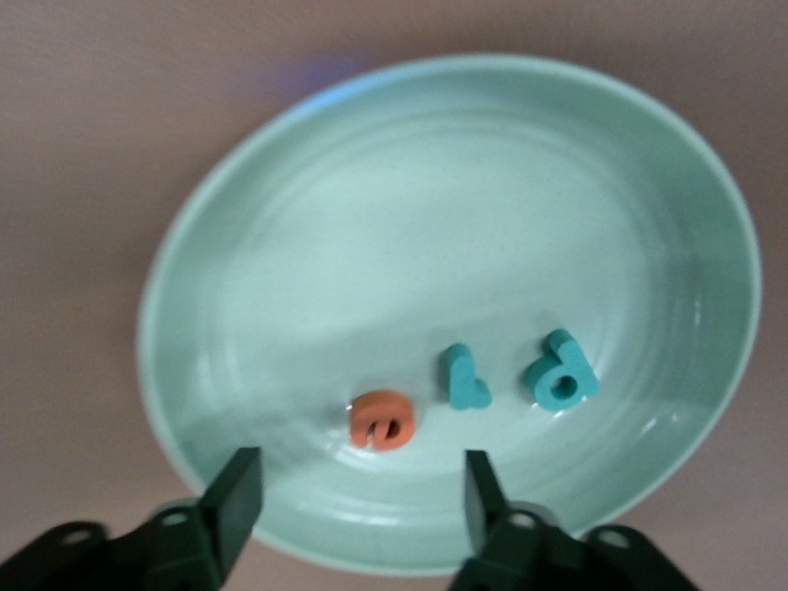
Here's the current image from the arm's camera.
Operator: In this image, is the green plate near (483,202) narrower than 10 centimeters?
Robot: No.
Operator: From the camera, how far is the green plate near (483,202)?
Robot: The camera is 149 millimeters from the green plate near (483,202).
